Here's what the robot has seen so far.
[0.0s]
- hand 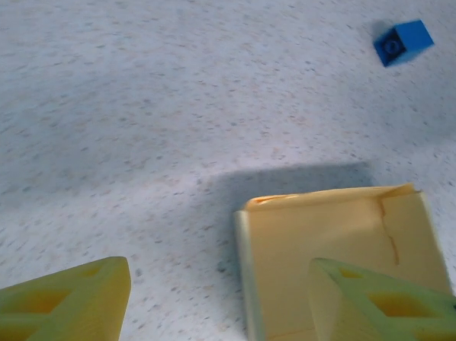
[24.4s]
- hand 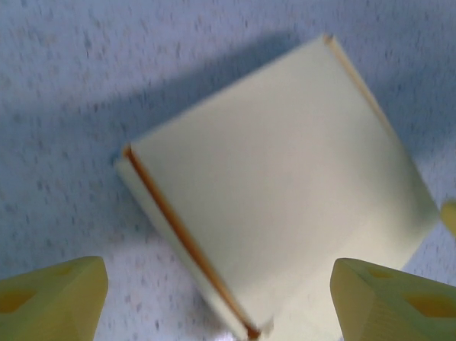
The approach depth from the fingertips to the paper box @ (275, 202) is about 2.2 in.
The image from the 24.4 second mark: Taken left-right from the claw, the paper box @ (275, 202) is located 1.1 in to the right.
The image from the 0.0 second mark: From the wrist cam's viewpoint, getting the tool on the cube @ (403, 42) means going up.
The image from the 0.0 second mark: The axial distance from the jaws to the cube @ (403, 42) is 10.1 in.
